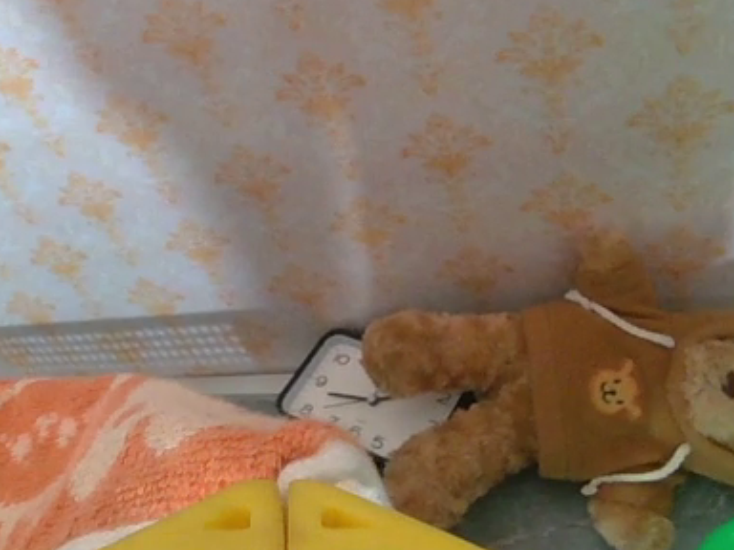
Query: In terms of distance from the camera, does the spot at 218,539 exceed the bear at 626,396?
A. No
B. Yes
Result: A.
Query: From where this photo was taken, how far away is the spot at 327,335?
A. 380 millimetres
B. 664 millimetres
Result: B.
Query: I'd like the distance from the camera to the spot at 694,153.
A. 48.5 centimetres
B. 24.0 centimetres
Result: A.
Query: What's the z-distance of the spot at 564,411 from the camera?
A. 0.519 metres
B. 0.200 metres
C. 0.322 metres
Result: A.
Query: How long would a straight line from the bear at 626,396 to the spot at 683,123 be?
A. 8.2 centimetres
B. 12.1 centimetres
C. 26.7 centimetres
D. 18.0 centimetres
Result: D.
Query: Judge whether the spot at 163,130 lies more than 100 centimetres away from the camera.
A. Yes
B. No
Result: B.
